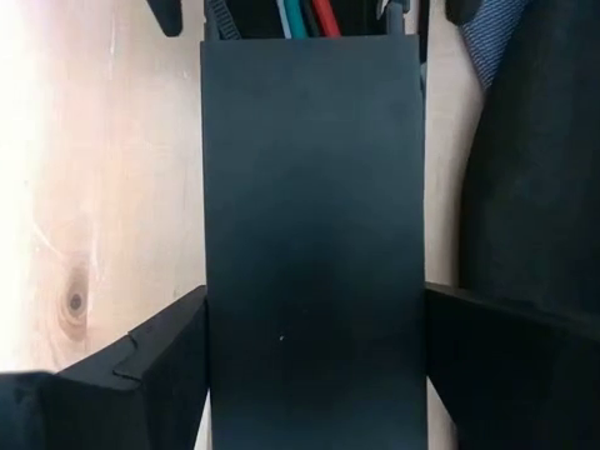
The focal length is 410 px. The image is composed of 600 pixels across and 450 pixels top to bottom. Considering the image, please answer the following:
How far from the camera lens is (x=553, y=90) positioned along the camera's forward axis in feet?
0.448

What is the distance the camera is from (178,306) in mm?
87

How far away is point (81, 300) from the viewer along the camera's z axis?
139 mm

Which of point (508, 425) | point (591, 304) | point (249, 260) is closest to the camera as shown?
point (508, 425)

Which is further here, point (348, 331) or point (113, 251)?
point (113, 251)

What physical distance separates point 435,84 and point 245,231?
3.81 inches

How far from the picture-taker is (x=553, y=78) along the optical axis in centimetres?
13.7

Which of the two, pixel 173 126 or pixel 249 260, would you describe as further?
pixel 173 126

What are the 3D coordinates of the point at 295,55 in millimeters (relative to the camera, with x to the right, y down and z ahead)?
(-1, -39, 94)

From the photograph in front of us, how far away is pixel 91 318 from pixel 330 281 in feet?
0.310

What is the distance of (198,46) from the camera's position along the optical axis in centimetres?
14.3

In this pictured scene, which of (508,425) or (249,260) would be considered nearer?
(508,425)

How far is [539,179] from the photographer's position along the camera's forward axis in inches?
5.32

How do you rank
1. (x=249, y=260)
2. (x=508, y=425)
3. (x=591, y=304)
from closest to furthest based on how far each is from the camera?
1. (x=508, y=425)
2. (x=249, y=260)
3. (x=591, y=304)

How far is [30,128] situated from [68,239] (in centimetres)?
4.2

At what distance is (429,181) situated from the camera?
14.6cm

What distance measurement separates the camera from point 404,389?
9.4 cm

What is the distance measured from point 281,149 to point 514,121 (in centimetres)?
8.6

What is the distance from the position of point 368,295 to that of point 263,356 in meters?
0.028

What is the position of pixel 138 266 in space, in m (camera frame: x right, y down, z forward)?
(-0.057, 0.015, 0.140)

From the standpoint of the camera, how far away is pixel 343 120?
9.4cm

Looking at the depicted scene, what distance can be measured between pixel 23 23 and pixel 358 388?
0.164 metres

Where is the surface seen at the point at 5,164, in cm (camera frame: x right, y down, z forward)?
(-10.6, -2.2, 13.9)
